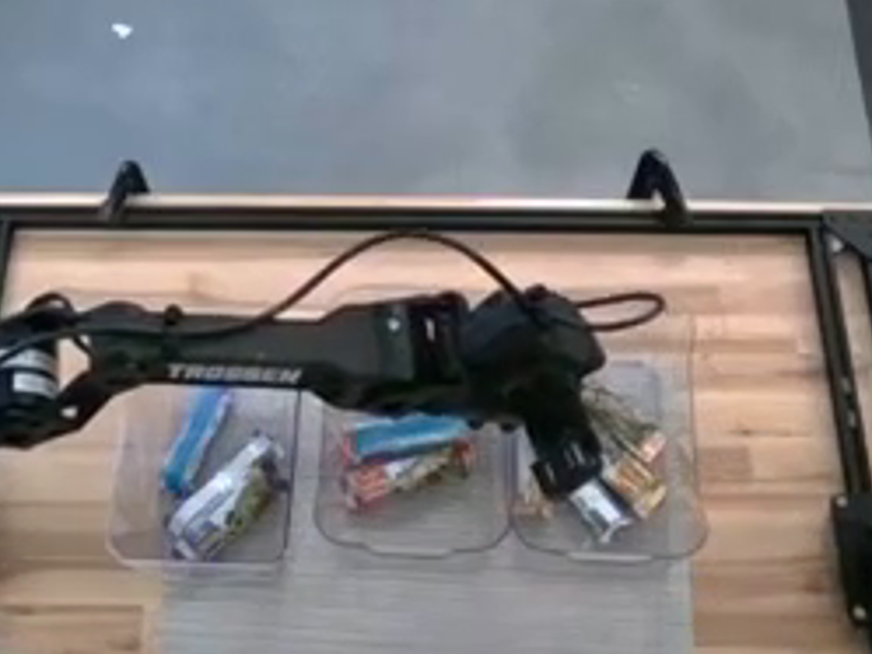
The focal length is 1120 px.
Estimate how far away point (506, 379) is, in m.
0.800
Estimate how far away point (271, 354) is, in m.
0.754
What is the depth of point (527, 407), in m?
0.882
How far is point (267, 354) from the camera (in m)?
0.753
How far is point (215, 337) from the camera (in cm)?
74.5
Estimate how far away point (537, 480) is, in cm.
89.0
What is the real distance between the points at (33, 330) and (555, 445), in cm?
40.2
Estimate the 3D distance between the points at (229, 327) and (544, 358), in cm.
21.8
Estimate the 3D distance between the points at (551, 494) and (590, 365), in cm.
10.7
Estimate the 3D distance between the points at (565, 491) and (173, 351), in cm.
33.4
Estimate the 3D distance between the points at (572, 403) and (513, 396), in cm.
7.3
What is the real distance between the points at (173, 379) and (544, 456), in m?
0.309
